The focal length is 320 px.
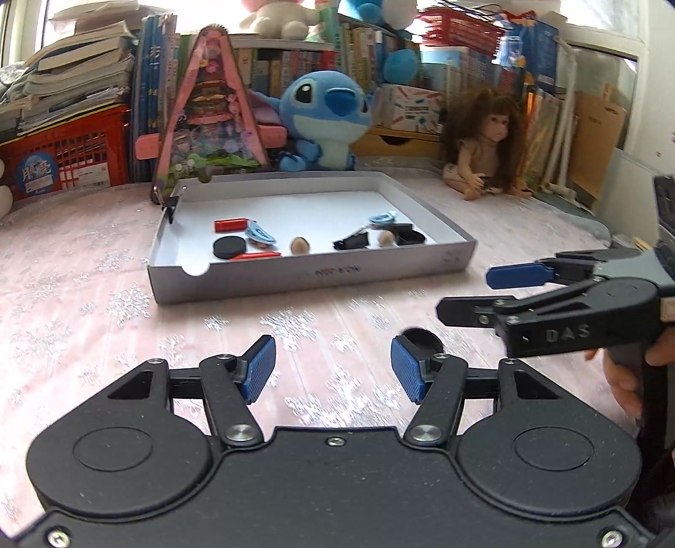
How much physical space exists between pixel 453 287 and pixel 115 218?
40.4 centimetres

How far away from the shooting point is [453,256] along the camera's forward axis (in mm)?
295

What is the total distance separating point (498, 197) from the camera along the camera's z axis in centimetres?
57.0

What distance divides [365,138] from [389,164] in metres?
0.070

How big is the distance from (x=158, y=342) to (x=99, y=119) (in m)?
0.404

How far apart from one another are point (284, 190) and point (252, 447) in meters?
0.407

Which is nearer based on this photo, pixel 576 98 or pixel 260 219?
pixel 260 219

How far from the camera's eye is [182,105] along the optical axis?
0.336m

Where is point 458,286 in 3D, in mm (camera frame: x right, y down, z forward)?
(119, 20, 289)

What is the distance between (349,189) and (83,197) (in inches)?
17.01

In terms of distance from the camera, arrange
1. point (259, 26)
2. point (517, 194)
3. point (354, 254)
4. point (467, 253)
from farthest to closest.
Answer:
point (517, 194)
point (259, 26)
point (467, 253)
point (354, 254)

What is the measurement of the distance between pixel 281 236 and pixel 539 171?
0.771 meters

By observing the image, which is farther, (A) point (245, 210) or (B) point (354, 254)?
(A) point (245, 210)

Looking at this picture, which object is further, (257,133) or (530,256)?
(257,133)

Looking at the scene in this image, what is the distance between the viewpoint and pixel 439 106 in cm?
58.9

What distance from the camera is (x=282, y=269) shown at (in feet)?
0.775

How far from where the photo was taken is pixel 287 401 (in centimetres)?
16.9

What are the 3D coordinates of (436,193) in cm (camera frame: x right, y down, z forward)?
(17.5, -12.5, 52.2)

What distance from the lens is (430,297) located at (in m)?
0.269

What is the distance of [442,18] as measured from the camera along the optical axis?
1.713ft

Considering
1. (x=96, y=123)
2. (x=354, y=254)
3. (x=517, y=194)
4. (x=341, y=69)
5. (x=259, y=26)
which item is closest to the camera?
(x=354, y=254)

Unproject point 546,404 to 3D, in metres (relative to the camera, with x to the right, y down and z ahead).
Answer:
(0.052, 0.035, 0.060)

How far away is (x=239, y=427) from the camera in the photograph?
0.061 m
